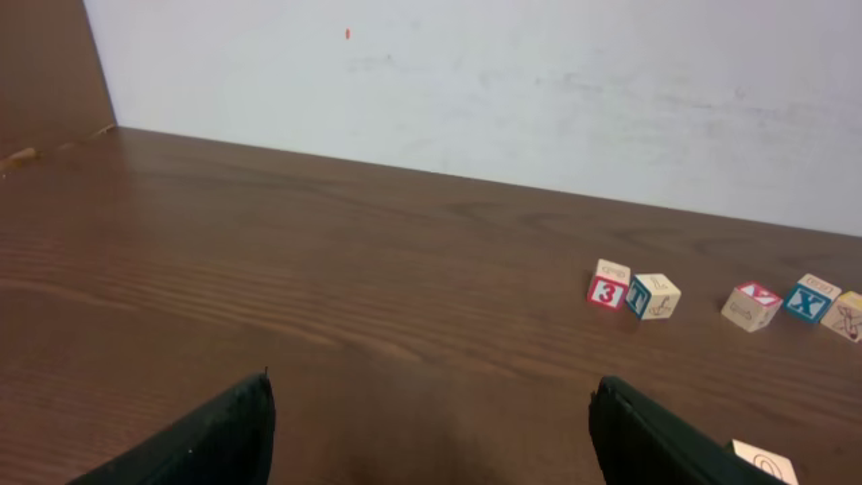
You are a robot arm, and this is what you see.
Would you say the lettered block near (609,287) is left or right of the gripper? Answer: My answer: right.
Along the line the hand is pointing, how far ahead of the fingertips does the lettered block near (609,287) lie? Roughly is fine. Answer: Looks like 26 centimetres.
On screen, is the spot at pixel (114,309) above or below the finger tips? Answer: The spot at pixel (114,309) appears above the finger tips in the image.
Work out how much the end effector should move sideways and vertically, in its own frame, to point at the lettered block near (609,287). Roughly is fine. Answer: You'd move 16 centimetres right and 13 centimetres down.
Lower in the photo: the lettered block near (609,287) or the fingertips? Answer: The fingertips are lower in the photo.
